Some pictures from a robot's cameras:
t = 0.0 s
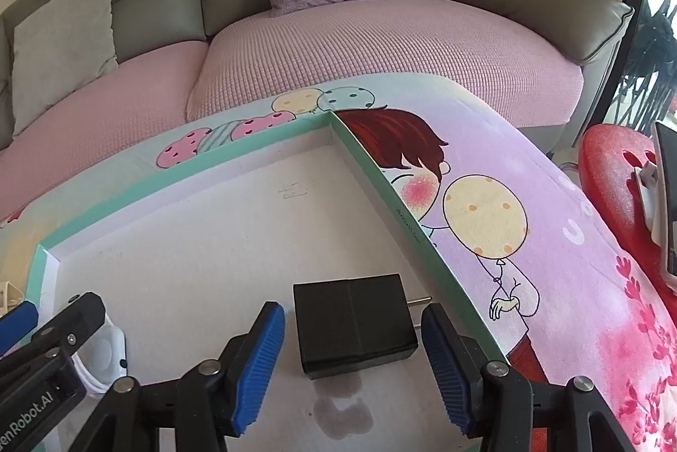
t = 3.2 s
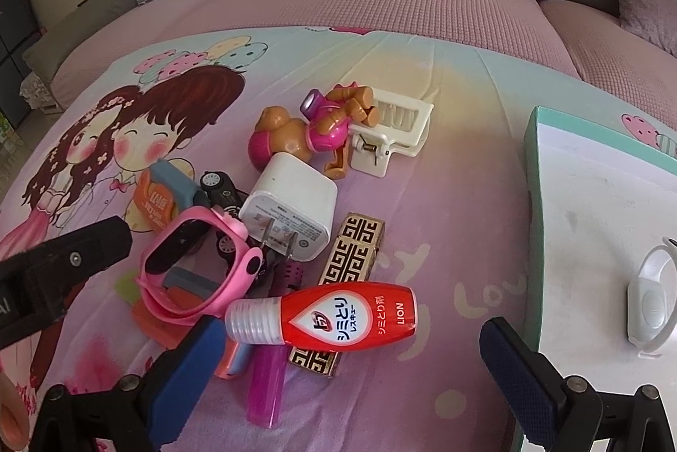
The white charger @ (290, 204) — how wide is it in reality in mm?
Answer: 40 mm
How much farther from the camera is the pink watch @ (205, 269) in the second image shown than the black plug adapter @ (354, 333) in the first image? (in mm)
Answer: 35 mm
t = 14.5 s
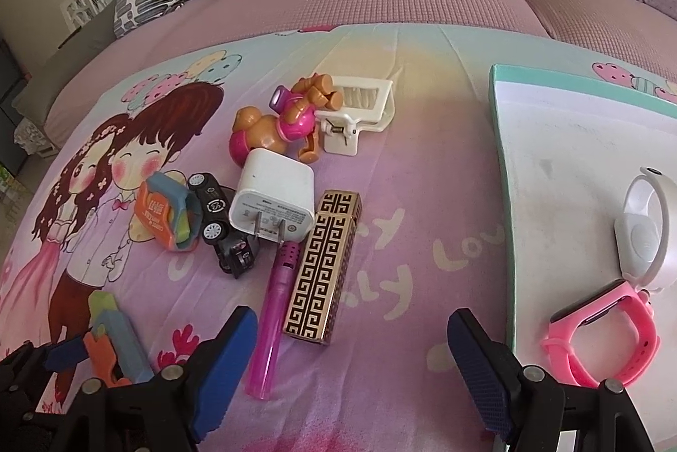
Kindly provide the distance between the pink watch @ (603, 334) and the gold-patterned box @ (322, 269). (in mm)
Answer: 145 mm
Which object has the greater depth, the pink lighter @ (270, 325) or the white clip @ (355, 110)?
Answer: The white clip
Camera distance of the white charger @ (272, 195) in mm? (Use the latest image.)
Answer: 141 mm
